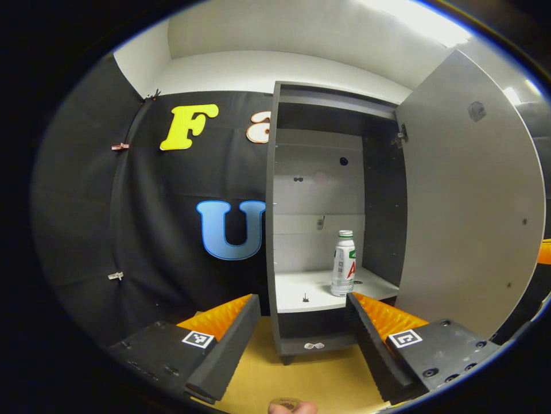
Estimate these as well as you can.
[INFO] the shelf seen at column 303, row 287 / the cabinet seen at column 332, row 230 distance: 258 millimeters.
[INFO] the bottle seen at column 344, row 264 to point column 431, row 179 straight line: 305 millimeters.
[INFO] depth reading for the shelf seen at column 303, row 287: 462 millimeters.
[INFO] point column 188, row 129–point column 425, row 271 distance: 1094 millimeters.
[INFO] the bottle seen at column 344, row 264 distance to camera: 394 millimeters.
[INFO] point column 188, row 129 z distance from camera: 775 millimeters.
